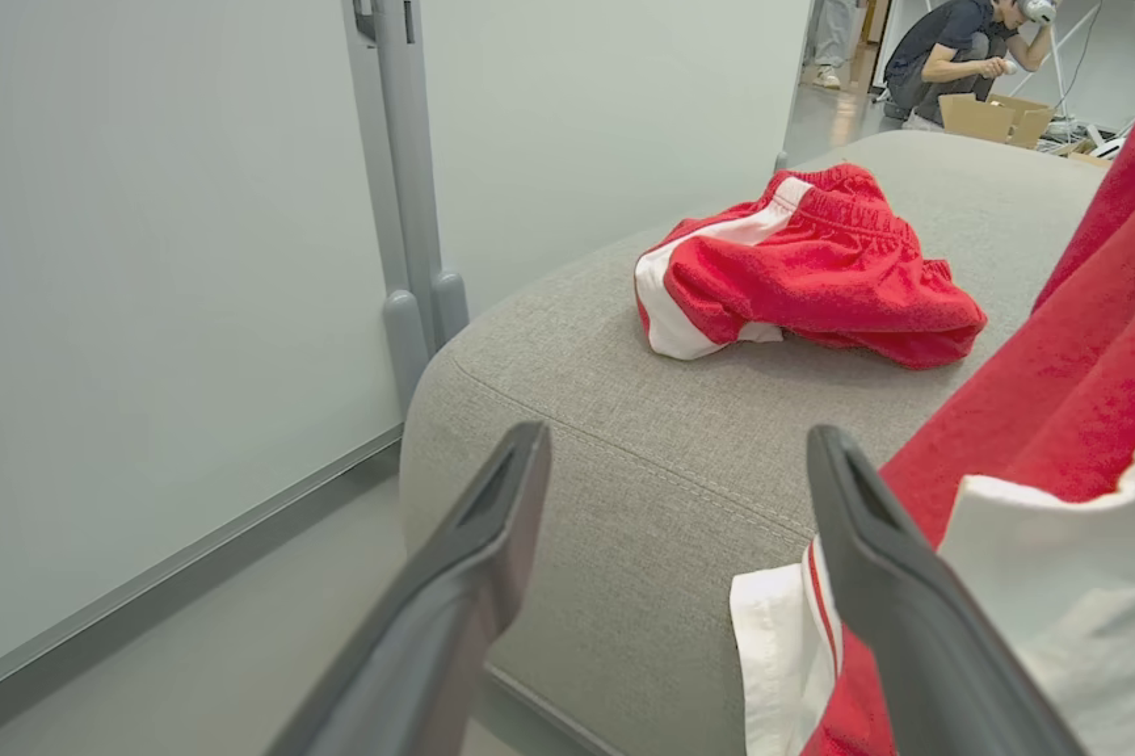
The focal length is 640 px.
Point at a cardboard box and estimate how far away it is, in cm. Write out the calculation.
Location: (1005, 120)
Opposite edges: (939, 106), (1046, 128)
Apparent span = √((1046 − 939)² + (128 − 106)²) = 109 px
True span ≈ 34.9 cm
Distance = focal length × true span ÷ apparent span = 640 × 34.9 ÷ 109 = 204.9 cm
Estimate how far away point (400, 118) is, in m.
0.594
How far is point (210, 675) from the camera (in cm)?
54.0
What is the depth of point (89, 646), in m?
0.545
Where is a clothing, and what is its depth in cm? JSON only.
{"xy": [801, 264], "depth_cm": 33.6}
